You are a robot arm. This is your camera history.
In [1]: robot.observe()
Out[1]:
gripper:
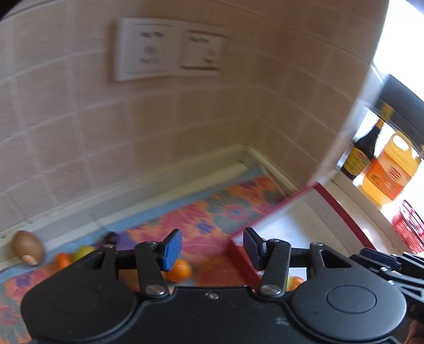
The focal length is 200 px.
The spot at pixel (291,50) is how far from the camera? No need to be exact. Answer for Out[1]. 12 inches
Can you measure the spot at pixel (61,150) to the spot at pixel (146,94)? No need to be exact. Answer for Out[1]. 6 inches
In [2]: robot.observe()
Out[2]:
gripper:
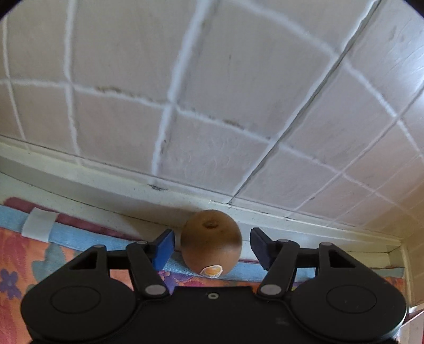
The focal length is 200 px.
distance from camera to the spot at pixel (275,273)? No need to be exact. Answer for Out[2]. 3 inches
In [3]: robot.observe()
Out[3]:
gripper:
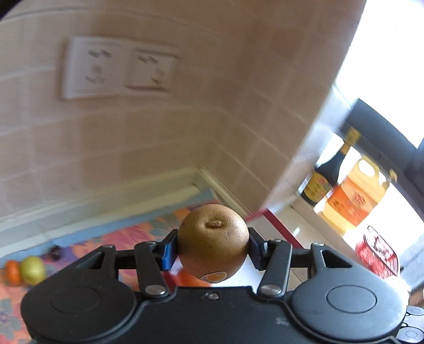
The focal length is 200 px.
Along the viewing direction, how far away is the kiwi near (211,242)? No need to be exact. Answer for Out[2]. 6 inches
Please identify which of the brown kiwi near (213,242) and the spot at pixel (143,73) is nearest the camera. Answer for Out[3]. The brown kiwi near (213,242)
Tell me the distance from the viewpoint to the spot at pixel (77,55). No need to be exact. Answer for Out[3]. 6 inches
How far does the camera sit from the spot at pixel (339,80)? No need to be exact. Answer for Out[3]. 10 inches
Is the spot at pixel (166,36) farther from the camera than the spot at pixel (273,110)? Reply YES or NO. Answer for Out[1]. NO
